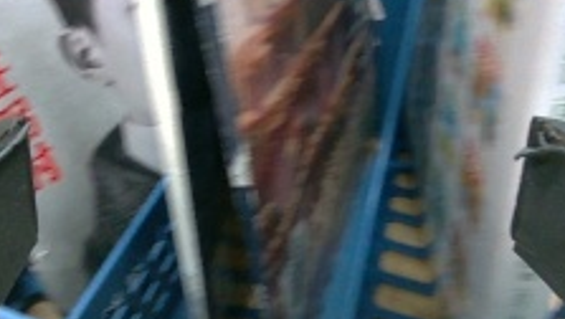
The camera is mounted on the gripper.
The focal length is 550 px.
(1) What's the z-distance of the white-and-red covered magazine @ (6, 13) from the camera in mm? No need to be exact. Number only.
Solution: 189
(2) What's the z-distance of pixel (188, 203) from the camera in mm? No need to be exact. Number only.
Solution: 185
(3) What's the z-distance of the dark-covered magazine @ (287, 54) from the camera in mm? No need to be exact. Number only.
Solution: 206
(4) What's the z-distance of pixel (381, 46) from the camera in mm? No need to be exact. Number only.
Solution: 355
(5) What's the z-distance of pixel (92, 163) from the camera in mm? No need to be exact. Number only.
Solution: 223
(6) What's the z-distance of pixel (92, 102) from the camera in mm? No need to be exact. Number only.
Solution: 222
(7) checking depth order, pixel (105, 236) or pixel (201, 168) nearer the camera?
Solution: pixel (201, 168)
